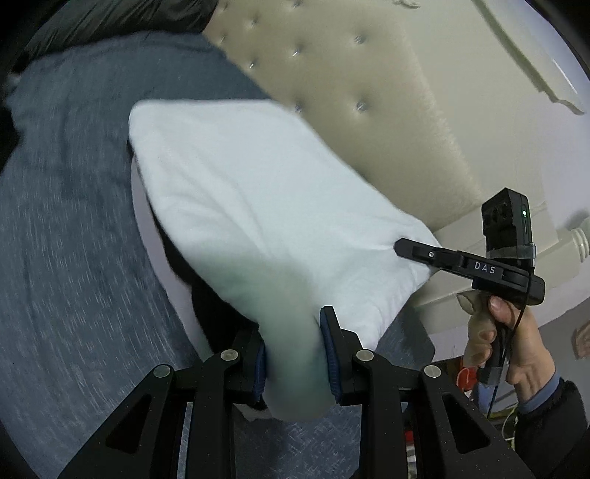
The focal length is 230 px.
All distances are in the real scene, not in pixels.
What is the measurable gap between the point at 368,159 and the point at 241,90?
30.4cm

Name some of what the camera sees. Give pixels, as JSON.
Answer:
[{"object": "blue bed", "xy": [74, 258]}]

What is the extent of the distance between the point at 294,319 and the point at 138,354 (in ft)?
0.51

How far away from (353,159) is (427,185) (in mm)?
126

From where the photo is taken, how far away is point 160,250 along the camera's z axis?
0.19 meters

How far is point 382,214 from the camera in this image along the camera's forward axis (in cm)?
21.9

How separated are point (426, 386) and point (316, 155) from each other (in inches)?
9.42

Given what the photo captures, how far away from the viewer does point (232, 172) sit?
176mm

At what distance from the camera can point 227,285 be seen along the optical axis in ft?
0.41

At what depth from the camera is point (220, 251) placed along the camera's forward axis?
131 mm

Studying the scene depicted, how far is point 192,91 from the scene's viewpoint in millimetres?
323

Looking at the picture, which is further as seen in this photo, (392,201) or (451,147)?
(392,201)

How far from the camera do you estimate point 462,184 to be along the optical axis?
24.2 cm

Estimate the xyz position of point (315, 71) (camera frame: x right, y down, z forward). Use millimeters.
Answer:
(36, -304, 298)

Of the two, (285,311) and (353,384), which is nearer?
(353,384)

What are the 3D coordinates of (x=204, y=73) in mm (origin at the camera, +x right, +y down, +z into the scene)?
(-198, -389, 359)

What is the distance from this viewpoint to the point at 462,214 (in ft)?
0.85

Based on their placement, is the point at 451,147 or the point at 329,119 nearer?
the point at 451,147
